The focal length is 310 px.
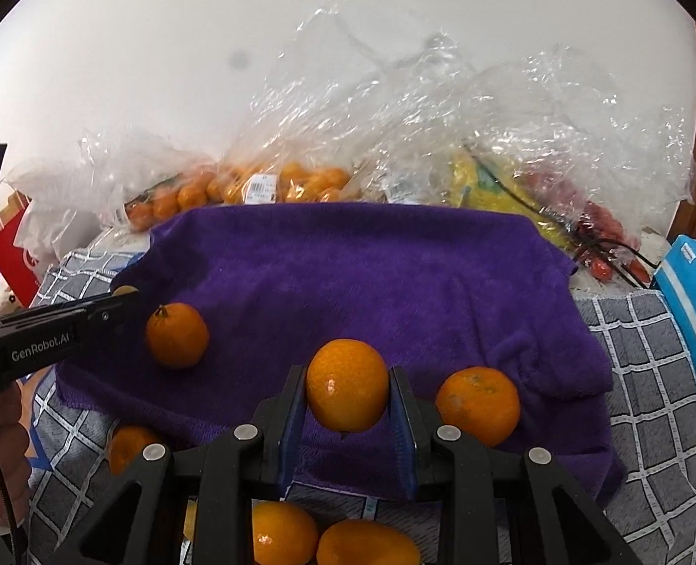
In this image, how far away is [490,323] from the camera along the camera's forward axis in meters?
0.19

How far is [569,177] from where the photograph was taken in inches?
8.37

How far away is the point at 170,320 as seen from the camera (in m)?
0.16

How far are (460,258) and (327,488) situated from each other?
19.4 centimetres

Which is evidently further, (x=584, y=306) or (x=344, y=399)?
(x=584, y=306)

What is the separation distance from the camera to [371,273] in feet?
0.77

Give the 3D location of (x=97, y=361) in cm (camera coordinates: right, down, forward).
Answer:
(-18.2, 5.5, 16.3)

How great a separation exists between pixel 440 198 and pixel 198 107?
365mm

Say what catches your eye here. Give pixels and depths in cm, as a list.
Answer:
- glossy orange kumquat [348,385]: 10.0 cm
- purple towel [342,277]: 23.5 cm
- stem [162,311]: 16.8 cm

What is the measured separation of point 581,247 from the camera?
0.733 ft

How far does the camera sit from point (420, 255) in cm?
24.6

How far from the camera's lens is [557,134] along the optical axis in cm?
19.7

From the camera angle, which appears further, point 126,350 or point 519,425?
point 126,350

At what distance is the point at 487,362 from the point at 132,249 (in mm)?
385

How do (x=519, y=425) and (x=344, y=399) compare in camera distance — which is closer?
(x=344, y=399)

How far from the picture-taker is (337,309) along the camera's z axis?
8.30 inches

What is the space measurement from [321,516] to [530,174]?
0.978ft

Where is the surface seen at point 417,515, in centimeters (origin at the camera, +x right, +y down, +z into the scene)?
(3.2, 10.6, 10.8)
